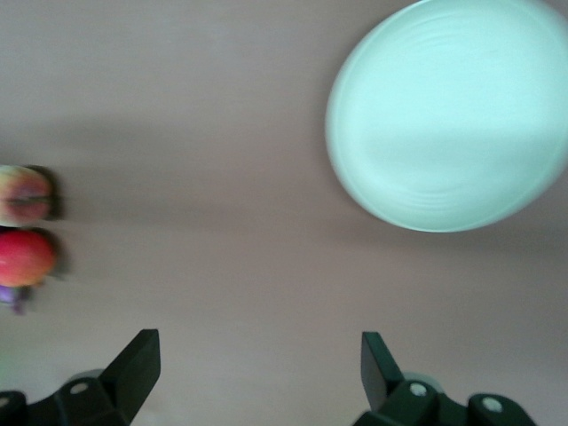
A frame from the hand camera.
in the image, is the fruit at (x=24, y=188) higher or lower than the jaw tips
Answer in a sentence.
The fruit at (x=24, y=188) is higher in the image.
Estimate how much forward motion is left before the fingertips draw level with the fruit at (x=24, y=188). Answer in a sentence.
To be level with the fruit at (x=24, y=188), the gripper must still advance 276 mm.
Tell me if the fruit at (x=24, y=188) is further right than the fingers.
No
